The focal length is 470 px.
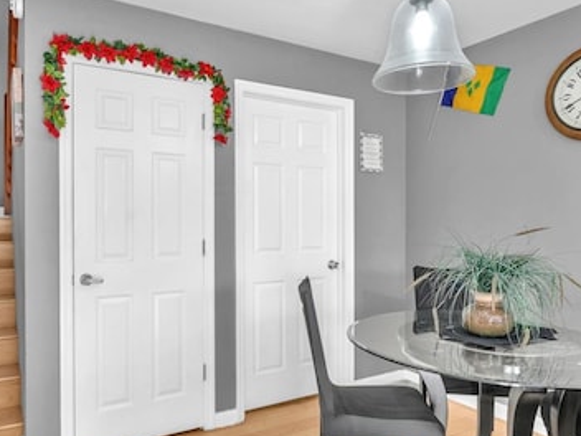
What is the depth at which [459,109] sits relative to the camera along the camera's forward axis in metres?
3.32

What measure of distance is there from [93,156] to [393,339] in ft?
5.80

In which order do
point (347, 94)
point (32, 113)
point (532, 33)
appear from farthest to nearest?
1. point (347, 94)
2. point (532, 33)
3. point (32, 113)

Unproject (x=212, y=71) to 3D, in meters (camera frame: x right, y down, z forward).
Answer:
(-0.47, -0.87, 2.83)

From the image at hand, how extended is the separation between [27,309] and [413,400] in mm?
1892

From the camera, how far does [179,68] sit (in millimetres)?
2721

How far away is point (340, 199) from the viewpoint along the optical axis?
3.42 metres

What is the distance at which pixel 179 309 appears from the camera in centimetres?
274

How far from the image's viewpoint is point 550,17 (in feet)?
9.26

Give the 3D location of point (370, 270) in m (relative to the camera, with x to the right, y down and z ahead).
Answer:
(0.59, 0.39, 3.53)

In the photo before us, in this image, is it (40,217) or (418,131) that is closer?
(40,217)

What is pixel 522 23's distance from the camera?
2935mm

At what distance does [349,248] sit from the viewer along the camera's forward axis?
3.42 metres

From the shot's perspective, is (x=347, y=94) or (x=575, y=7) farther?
(x=347, y=94)

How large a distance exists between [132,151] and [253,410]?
5.96 feet

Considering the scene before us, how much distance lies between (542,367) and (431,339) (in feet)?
1.51

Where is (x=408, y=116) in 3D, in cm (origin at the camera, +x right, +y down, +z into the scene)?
(92, -79, 374)

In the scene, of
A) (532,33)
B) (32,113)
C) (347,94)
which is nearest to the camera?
(32,113)

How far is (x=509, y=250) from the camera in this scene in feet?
9.81

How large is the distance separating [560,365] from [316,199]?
1949 mm

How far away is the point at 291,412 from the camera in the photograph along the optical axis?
3099 mm

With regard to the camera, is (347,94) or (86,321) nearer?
(86,321)

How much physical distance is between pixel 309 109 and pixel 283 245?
0.96 m
